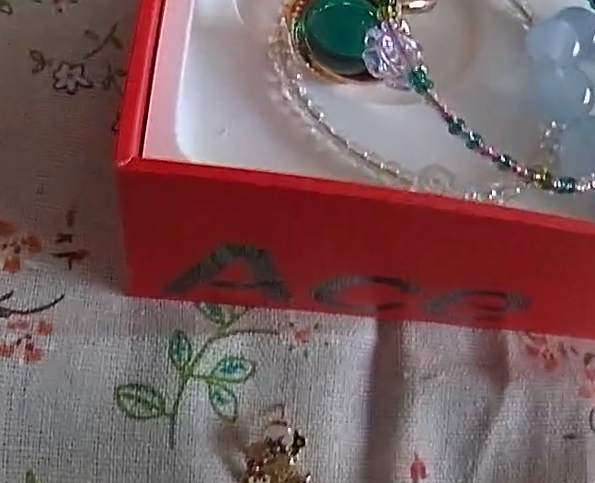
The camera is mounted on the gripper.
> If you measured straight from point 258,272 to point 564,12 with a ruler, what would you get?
8.5 cm
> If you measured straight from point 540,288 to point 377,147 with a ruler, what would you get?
3.9 cm
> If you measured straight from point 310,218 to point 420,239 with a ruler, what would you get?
1.8 cm
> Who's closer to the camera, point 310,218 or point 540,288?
Point 310,218
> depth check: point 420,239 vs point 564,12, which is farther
Point 564,12
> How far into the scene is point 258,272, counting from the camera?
11.7 cm
